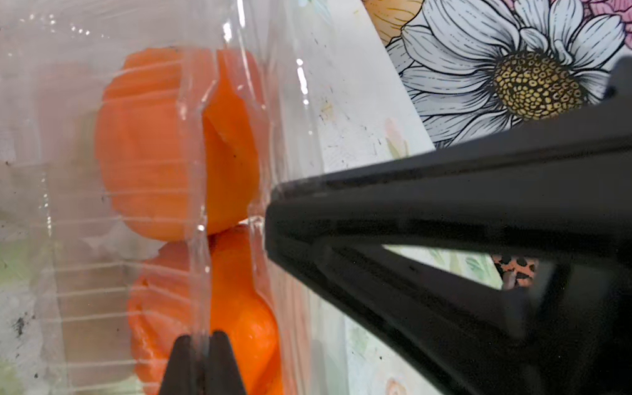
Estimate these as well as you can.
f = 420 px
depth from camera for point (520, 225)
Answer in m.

0.090 m

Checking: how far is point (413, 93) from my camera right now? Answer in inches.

27.1 in

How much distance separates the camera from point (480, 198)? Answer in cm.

9.4 cm

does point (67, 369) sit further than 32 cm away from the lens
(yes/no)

no

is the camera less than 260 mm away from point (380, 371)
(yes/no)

no

